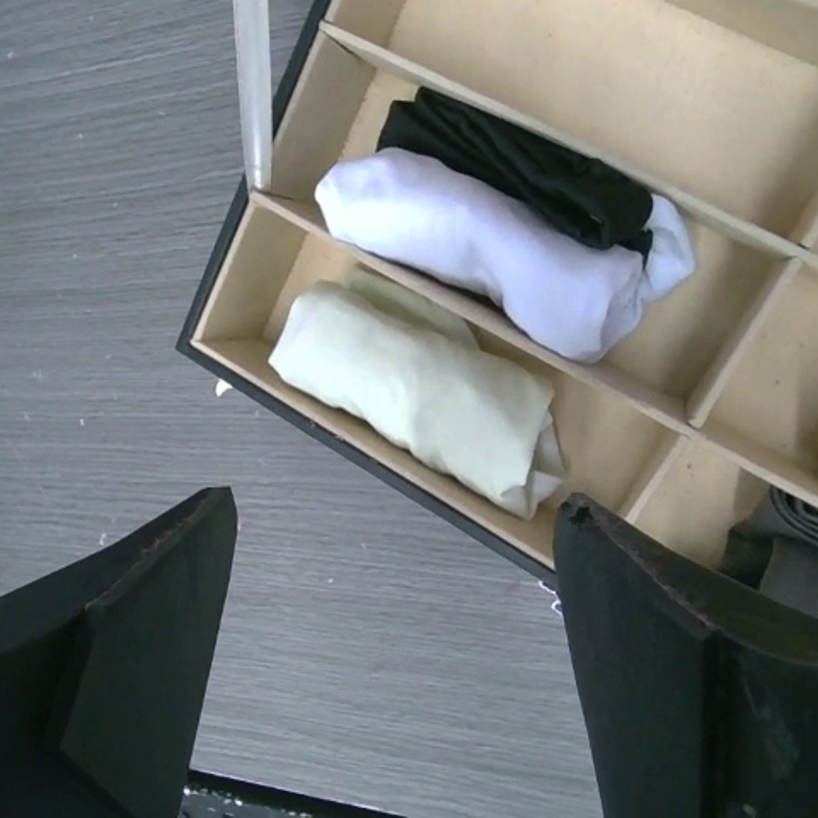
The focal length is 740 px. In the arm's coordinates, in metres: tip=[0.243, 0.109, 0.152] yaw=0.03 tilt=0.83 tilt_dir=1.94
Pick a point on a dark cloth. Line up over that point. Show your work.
Dark cloth: pixel (575, 191)
Where the gripper would land: (492, 445)
Error right in the picture ~ 0.027 m
Error up in the picture ~ 0.074 m
Picture right, in the arm's axes = (cos(yaw), sin(yaw)) = (cos(0.03), sin(0.03)) = (1.000, 0.030)
Picture up, in the arm's axes = (-sin(yaw), cos(yaw)) = (-0.030, 1.000)
Move = error right * picture right + error up * picture up = 0.027 * (1.000, 0.030) + 0.074 * (-0.030, 1.000) = (0.025, 0.075) m
New position = tip + move = (0.243, 0.109) + (0.025, 0.075) = (0.268, 0.184) m
Length of the move = sqrt(0.025**2 + 0.075**2) = 0.079 m
Lined up to begin with (within 0.02 m)? 0.079 >= 0.02, so no
